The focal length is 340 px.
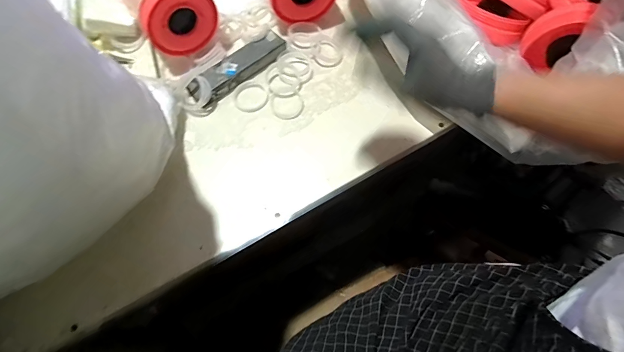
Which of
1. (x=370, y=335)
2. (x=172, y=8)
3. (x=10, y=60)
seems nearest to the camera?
(x=10, y=60)

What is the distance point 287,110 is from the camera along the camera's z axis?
58.7 centimetres

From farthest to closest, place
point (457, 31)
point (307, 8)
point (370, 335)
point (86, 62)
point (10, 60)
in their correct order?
point (307, 8) > point (457, 31) > point (370, 335) > point (86, 62) > point (10, 60)

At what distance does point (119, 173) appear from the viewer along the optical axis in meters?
0.418

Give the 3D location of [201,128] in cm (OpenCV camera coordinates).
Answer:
(-19.0, -8.1, 57.9)

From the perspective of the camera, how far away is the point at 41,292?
45.7 centimetres

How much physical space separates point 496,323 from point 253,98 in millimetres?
484

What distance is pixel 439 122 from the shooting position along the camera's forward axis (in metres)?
0.558

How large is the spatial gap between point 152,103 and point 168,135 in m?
0.052

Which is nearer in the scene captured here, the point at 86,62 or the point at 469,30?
the point at 86,62

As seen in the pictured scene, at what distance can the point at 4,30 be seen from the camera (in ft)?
0.843

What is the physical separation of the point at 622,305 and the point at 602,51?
36.3cm

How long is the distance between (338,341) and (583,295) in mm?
270

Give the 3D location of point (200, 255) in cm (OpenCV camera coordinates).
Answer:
(-16.3, 11.5, 49.1)

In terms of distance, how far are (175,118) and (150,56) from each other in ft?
0.573

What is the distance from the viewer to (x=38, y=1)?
306 millimetres

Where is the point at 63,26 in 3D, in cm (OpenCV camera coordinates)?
(-25.2, -15.1, 34.1)

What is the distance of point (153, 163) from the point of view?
0.484 meters

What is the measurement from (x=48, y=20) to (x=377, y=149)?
17.15 inches

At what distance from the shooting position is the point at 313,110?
1.925 feet

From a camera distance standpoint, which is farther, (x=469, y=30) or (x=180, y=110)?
(x=180, y=110)

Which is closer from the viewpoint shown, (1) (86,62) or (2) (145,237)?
(1) (86,62)

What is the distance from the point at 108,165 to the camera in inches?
15.47
